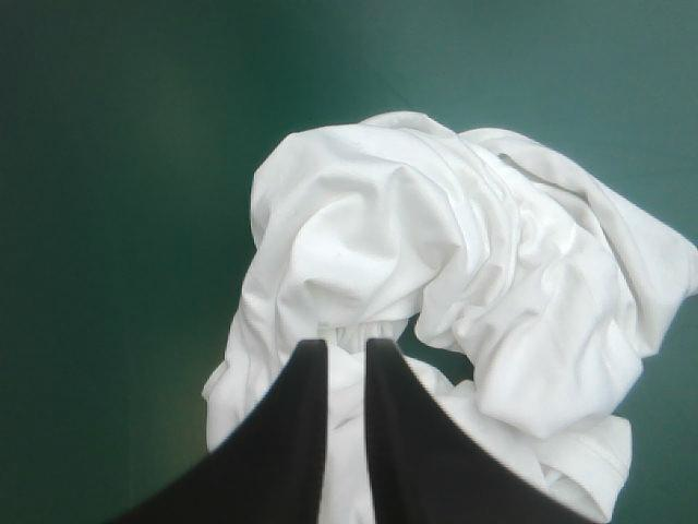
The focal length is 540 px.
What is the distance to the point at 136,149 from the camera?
0.390 m

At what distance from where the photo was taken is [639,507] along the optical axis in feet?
0.984

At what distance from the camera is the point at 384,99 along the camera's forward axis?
0.356 m

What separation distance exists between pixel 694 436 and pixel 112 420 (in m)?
0.358

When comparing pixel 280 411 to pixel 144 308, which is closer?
pixel 280 411

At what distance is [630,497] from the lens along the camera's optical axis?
0.301m

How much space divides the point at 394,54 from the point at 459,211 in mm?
116

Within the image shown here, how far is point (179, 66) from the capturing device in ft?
1.278

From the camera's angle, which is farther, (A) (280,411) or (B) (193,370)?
(B) (193,370)

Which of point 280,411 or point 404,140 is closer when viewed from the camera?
point 280,411

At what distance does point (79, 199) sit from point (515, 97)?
0.311 metres

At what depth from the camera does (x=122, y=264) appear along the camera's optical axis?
0.384 meters

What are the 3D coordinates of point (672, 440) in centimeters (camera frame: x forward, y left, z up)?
(30.0, -18.0, -11.3)

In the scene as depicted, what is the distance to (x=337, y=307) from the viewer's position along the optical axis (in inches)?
12.21

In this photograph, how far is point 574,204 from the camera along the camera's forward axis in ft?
1.080

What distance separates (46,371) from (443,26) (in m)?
0.362

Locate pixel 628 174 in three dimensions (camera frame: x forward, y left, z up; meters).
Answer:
(0.319, -0.166, 0.036)

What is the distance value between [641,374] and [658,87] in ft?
0.548

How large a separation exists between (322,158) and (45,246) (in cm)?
23.1

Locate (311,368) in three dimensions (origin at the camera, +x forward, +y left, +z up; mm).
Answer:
(100, 6, -25)

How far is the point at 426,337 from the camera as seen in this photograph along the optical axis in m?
0.322
